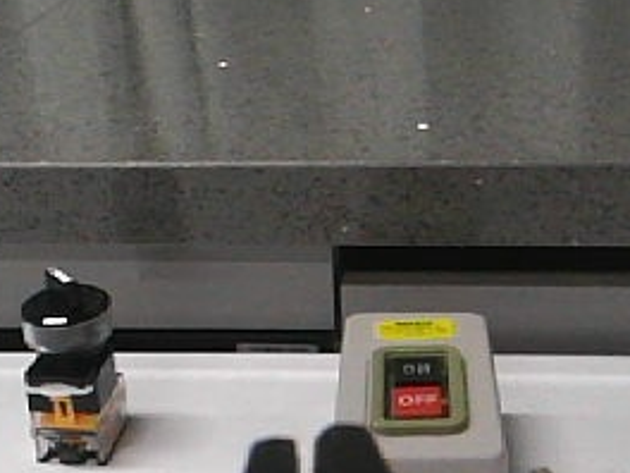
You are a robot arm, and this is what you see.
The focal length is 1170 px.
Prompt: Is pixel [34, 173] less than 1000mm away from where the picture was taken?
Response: yes

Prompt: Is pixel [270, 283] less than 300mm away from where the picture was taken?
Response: no

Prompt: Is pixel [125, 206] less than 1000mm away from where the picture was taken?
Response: yes

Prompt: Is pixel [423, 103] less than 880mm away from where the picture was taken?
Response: yes

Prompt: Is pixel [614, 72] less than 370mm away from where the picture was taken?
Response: no

